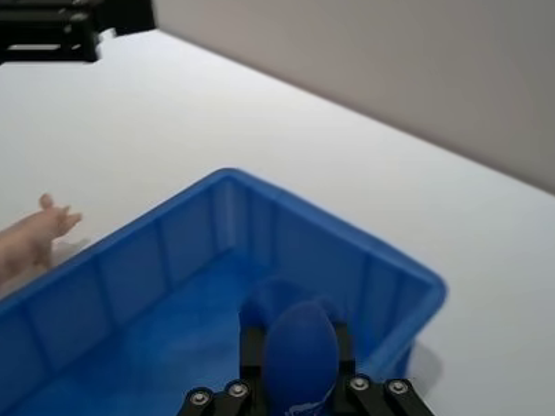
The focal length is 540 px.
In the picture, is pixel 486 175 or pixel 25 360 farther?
pixel 486 175

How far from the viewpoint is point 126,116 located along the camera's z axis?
0.582 meters

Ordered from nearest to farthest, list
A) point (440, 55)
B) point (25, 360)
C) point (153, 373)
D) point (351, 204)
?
point (25, 360) < point (153, 373) < point (351, 204) < point (440, 55)

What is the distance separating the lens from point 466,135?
537 millimetres

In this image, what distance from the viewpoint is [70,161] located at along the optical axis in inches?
20.58

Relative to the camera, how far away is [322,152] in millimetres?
536

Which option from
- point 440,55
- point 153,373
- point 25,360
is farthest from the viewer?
point 440,55

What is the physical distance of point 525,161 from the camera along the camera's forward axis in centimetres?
50.7

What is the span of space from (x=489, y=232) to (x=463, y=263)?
47mm

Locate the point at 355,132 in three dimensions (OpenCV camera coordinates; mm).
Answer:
(82, -78, 565)

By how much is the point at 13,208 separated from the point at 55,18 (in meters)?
0.321

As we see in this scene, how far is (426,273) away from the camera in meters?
0.309

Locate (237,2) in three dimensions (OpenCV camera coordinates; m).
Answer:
(-0.048, -0.247, 0.648)

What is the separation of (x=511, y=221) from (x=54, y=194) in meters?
0.403

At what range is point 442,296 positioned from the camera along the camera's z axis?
0.981ft

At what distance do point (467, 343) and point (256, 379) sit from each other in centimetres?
25.3

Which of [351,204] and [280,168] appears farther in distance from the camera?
[280,168]

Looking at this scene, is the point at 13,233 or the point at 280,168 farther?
the point at 280,168

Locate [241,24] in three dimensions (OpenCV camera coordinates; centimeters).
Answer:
(-4.4, -22.5, 66.1)

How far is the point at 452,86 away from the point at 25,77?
0.485 metres

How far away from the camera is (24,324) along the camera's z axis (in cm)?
29.5

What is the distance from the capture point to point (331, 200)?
481 mm

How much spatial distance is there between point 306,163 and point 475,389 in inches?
10.29
